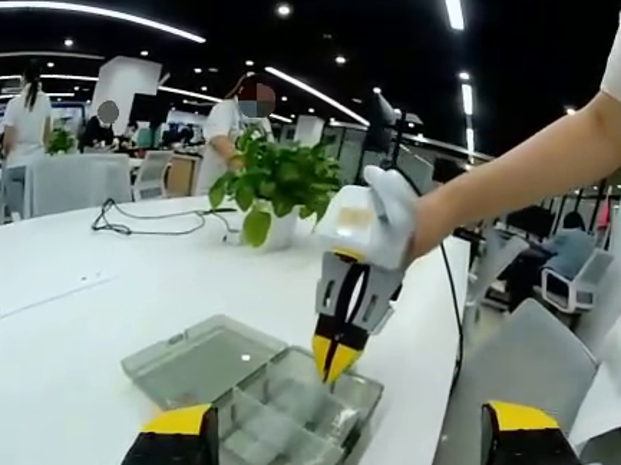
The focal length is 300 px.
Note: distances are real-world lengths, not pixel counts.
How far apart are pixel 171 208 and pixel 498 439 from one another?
3.700 feet

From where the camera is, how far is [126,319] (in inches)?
14.42

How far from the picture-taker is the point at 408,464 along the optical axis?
216mm

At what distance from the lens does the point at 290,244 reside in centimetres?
84.6

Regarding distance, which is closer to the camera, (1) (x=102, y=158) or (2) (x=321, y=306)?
(2) (x=321, y=306)

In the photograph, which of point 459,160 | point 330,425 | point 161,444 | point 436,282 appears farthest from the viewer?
point 459,160

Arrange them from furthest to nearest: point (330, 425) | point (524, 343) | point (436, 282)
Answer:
point (436, 282)
point (524, 343)
point (330, 425)

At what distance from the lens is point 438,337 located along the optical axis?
479 millimetres

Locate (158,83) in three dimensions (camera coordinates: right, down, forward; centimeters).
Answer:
(-293.4, -289.6, 475.3)

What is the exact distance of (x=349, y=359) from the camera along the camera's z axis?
26.0cm

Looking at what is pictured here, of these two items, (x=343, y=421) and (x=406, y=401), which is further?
(x=406, y=401)

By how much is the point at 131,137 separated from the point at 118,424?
4.165 meters

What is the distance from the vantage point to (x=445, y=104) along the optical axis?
14.929ft

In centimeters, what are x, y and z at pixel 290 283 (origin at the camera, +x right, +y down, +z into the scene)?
(-4.1, 10.0, 59.7)

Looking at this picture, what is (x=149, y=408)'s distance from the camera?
234 millimetres

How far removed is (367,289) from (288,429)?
0.473ft

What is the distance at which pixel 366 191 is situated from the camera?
23.0 centimetres

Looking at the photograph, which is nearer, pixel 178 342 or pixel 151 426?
pixel 151 426

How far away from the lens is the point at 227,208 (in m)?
1.154

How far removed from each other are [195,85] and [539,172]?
6577 millimetres

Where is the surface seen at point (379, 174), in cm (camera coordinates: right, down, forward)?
(5.0, -4.4, 22.0)

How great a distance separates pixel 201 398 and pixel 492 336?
0.390m

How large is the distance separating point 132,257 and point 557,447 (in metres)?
0.690
